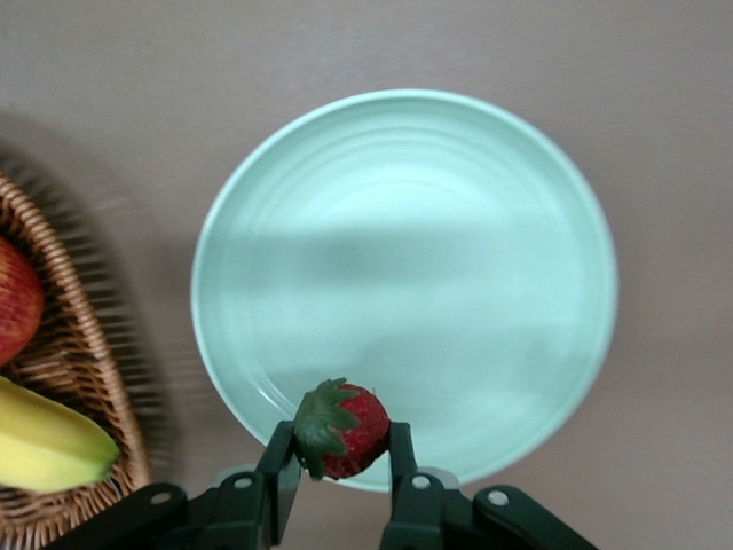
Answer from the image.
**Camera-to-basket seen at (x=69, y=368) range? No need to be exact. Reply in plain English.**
The basket seen at (x=69, y=368) lies at roughly 23 cm from the camera.

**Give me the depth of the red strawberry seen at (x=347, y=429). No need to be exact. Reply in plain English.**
The red strawberry seen at (x=347, y=429) lies at roughly 14 cm from the camera.

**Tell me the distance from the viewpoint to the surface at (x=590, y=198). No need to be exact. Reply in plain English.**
The surface at (x=590, y=198) is at a depth of 19 cm.

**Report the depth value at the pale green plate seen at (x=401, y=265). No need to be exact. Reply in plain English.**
The estimated depth of the pale green plate seen at (x=401, y=265) from the camera is 23 cm.

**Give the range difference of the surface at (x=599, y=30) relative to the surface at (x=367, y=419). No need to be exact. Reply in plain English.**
The front-to-back separation from the surface at (x=367, y=419) back to the surface at (x=599, y=30) is 6 cm.

